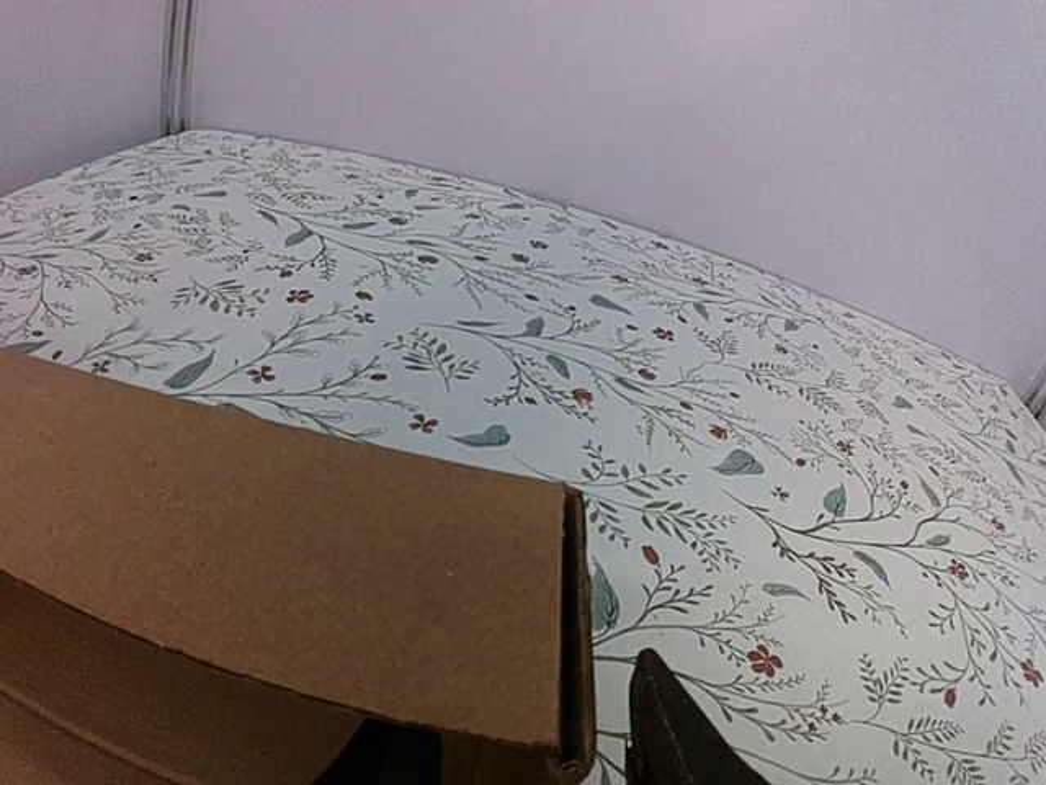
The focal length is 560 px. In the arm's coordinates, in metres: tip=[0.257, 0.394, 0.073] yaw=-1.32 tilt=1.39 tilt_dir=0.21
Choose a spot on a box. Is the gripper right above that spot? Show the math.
Box: at (231, 587)
Where the gripper would land: (531, 676)
Offset right in the picture ≈ -0.047 m
Offset up in the picture ≈ -0.009 m, ignoring height (the point only appears above the landing spot because of the viewpoint)
Picture right, in the arm's axes = (cos(yaw), sin(yaw)) = (cos(-1.32), sin(-1.32)) = (0.248, -0.969)
Picture up, in the arm's axes = (-sin(yaw), cos(yaw)) = (0.969, 0.248)
Move = offset right · picture right + offset up · picture up = -0.047 · (0.248, -0.969) + (-0.009) · (0.969, 0.248) = (-0.020, 0.043) m
Goal = tip + move = (0.257, 0.394) + (-0.020, 0.043) = (0.237, 0.437) m
Distance to move = √((-0.020)² + 0.043²) = 0.047 m
Lined up (within 0.02 m)? 0.047 ≥ 0.02, so no
